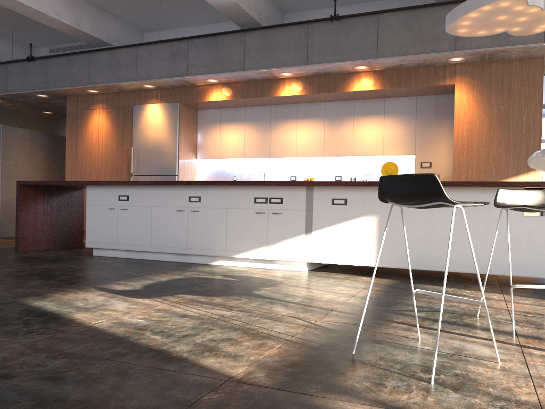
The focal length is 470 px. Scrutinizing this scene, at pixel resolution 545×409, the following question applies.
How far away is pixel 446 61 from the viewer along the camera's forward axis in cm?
637

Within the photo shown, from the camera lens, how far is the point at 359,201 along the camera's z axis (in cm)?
480

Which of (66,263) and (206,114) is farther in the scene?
(206,114)

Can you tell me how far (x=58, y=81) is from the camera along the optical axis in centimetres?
842

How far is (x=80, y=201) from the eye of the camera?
7.37 metres

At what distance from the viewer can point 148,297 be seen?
3420mm

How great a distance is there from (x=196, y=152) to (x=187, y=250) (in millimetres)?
3459

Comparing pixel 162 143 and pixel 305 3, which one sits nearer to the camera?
pixel 305 3

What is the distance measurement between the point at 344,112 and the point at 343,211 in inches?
125

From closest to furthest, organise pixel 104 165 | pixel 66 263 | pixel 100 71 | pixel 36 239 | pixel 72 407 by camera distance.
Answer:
1. pixel 72 407
2. pixel 66 263
3. pixel 36 239
4. pixel 100 71
5. pixel 104 165

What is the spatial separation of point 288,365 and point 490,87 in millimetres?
5565

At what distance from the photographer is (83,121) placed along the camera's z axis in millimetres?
8850

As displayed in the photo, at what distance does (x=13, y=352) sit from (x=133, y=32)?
26.1 ft

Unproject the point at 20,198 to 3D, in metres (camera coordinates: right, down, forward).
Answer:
(-3.69, -0.22, 6.40)

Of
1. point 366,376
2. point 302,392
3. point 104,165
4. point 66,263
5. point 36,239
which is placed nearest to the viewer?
point 302,392

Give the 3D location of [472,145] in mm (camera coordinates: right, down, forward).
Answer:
(2437, -942, 6372)

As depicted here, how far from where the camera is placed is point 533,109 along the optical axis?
611 cm

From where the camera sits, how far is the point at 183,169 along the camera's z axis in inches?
324

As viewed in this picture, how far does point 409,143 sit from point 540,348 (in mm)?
5207

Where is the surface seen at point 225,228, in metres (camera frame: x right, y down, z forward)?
(-0.76, 0.16, 5.36)

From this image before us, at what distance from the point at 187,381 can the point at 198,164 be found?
716cm

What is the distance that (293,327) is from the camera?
266 cm

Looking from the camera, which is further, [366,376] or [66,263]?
[66,263]
